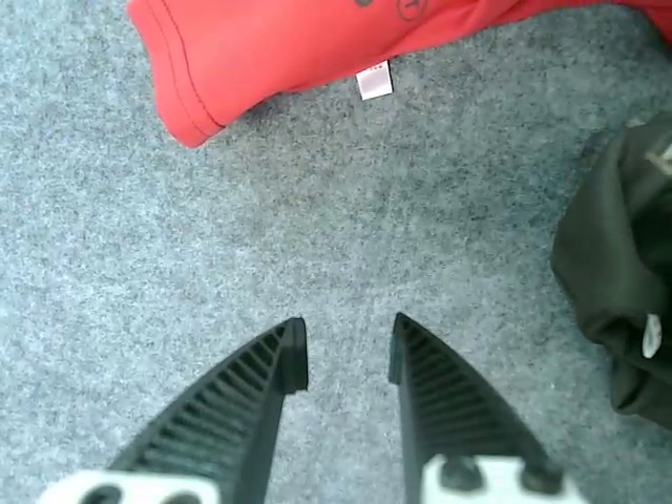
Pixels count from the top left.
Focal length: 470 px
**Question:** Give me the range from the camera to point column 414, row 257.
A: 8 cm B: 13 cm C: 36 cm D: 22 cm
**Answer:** D: 22 cm

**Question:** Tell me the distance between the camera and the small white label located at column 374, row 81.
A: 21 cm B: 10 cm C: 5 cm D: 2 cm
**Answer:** A: 21 cm

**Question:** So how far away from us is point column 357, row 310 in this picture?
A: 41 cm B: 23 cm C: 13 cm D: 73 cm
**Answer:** B: 23 cm

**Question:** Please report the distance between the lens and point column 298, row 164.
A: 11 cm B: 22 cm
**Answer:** B: 22 cm

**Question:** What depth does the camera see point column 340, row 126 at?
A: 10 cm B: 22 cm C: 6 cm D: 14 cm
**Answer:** B: 22 cm

